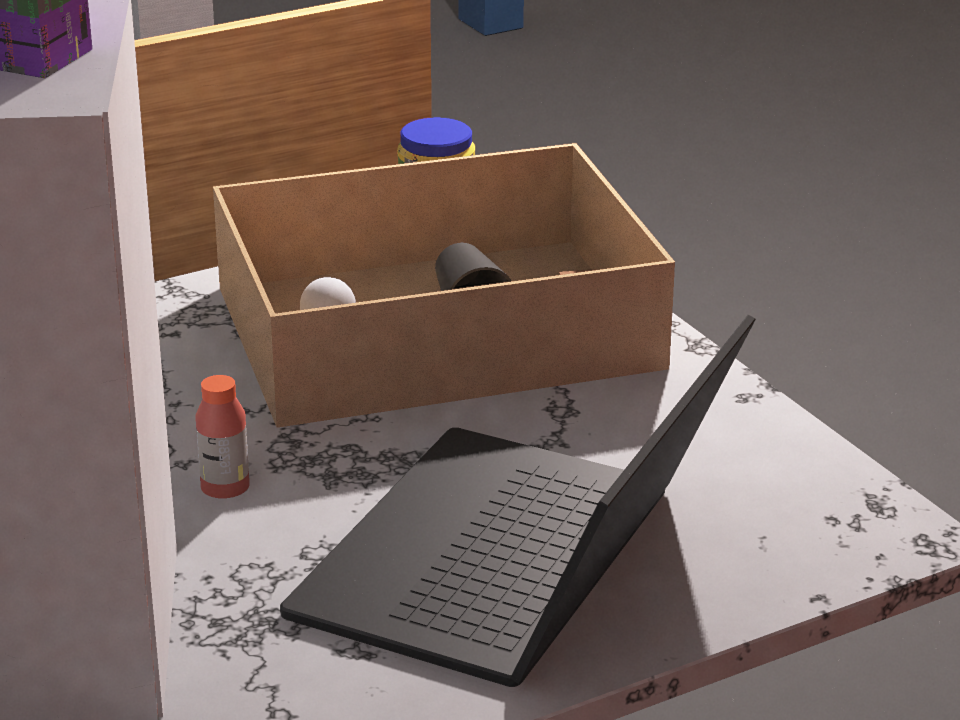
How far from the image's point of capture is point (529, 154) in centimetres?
230.8

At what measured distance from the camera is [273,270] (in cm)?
228.6

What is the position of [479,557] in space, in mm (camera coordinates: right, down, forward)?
(0, 169, 1821)

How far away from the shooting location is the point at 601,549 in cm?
169.2

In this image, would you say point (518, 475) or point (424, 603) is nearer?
point (424, 603)

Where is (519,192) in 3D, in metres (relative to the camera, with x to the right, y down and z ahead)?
(0.043, -0.183, 2.327)

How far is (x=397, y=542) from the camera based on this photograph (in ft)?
6.04

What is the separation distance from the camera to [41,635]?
1.60 m

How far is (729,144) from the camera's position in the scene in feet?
14.15

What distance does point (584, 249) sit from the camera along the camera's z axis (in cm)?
233.0

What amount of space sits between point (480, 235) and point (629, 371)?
0.30 meters

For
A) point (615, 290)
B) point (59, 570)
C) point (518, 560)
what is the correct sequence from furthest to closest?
point (615, 290)
point (518, 560)
point (59, 570)

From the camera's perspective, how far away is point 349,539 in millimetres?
1847

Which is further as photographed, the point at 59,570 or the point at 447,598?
the point at 447,598

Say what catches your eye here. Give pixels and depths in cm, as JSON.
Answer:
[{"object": "bottle", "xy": [222, 439], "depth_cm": 189.5}]

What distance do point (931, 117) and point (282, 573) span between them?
2.92 meters

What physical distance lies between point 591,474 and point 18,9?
732 millimetres

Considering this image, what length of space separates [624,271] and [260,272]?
1.428 ft
